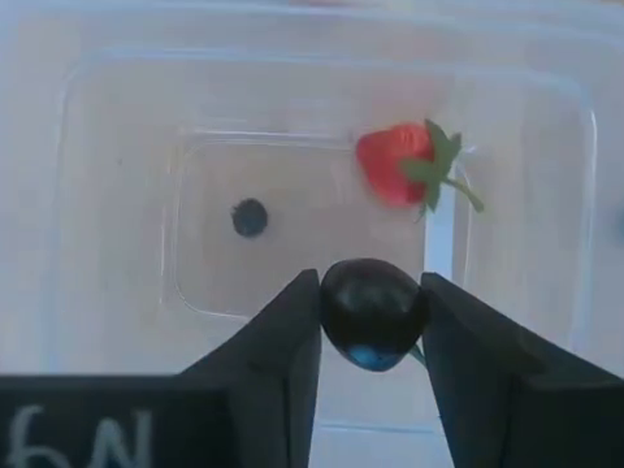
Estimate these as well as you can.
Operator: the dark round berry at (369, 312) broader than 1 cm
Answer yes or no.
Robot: yes
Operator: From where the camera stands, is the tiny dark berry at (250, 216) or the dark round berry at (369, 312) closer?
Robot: the dark round berry
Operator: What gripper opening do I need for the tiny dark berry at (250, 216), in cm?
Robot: approx. 1.5 cm
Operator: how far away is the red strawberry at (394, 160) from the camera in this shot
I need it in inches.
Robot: approx. 6.4 in
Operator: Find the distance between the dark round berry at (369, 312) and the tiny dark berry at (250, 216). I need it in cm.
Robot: approx. 10.2 cm
